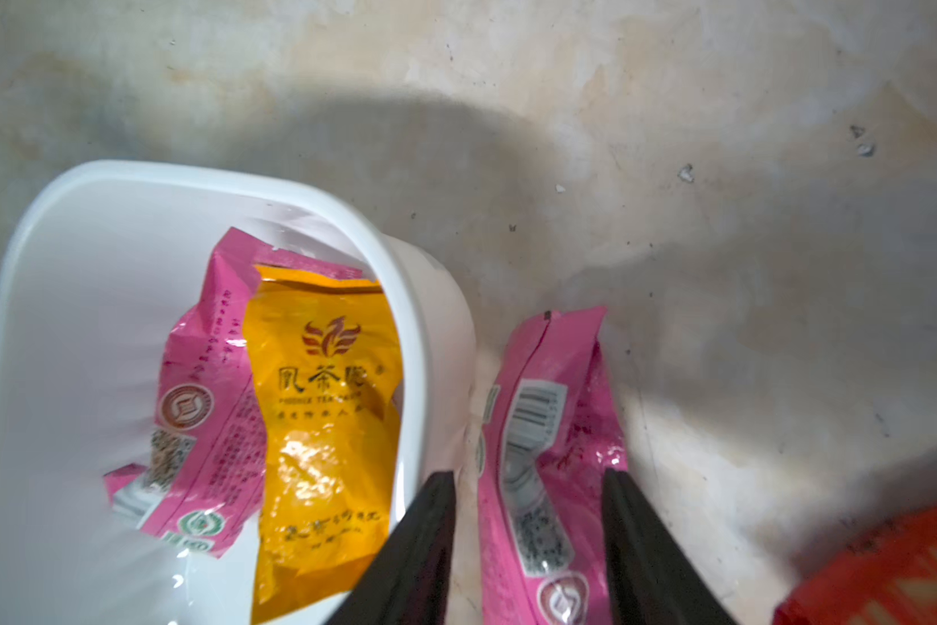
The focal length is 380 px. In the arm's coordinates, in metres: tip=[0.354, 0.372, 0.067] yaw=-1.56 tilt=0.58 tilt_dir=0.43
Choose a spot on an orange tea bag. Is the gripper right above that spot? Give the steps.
Orange tea bag: pixel (325, 416)
Where the gripper would land: (514, 484)
Gap right in the picture ≈ -0.054 m
Gap up in the picture ≈ 0.014 m
Picture right, in the arm's axes = (cos(yaw), sin(yaw)) = (cos(-1.56), sin(-1.56)) = (0.011, -1.000)
Picture up, in the arm's axes = (-sin(yaw), cos(yaw)) = (1.000, 0.011)
Move = gap right × picture right + gap up × picture up = -0.054 × (0.011, -1.000) + 0.014 × (1.000, 0.011) = (0.013, 0.054) m
New position = tip + move = (0.354, 0.372) + (0.013, 0.054) = (0.367, 0.426) m
Length of the move = √(0.013² + 0.054²) = 0.056 m
Lined up (within 0.02 m)? 0.056 ≥ 0.02, so no
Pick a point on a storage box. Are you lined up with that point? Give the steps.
Storage box: pixel (130, 170)
Where the gripper would land: (514, 484)
Gap right in the picture ≈ -0.111 m
Gap up in the picture ≈ 0.080 m
Picture right, in the arm's axes = (cos(yaw), sin(yaw)) = (cos(-1.56), sin(-1.56)) = (0.011, -1.000)
Picture up, in the arm's axes = (-sin(yaw), cos(yaw)) = (1.000, 0.011)
Move = gap right × picture right + gap up × picture up = -0.111 × (0.011, -1.000) + 0.080 × (1.000, 0.011) = (0.079, 0.112) m
New position = tip + move = (0.354, 0.372) + (0.079, 0.112) = (0.433, 0.484) m
Length of the move = √(0.079² + 0.112²) = 0.137 m
Lined up (within 0.02 m)? 0.137 ≥ 0.02, so no
